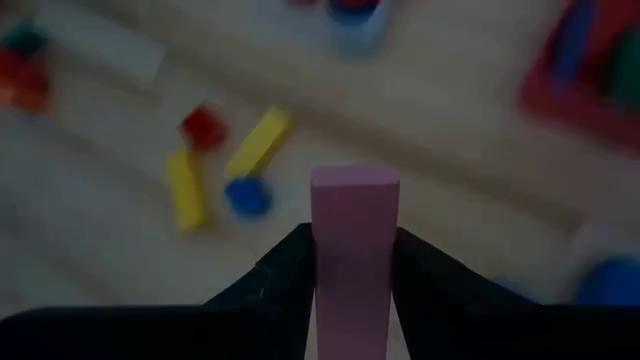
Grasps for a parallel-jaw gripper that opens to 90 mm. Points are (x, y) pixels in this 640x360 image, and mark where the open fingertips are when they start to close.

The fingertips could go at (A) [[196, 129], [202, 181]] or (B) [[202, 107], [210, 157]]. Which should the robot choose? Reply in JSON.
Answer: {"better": "B", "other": "finger_hits_object"}

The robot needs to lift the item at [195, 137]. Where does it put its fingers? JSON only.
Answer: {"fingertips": [[206, 161], [215, 102]]}

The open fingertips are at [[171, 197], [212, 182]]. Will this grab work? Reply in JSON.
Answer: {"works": true}

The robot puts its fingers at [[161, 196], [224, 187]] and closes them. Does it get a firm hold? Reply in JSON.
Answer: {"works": true}

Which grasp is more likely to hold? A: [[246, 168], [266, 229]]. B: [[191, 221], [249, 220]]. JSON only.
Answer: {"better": "A", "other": "finger_hits_object"}

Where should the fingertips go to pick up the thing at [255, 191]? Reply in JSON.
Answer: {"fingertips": [[226, 219], [285, 177]]}

